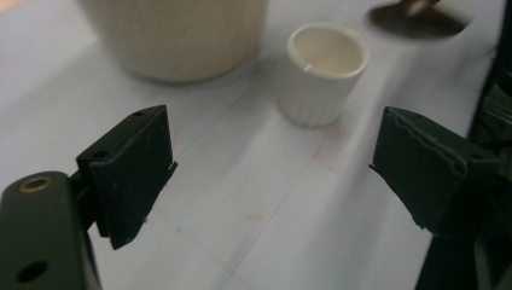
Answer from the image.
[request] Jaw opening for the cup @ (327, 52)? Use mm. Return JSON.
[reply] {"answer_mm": 57}
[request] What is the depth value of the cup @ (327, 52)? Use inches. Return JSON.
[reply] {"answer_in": 9.0}
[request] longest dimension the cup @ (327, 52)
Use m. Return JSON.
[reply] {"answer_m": 0.087}
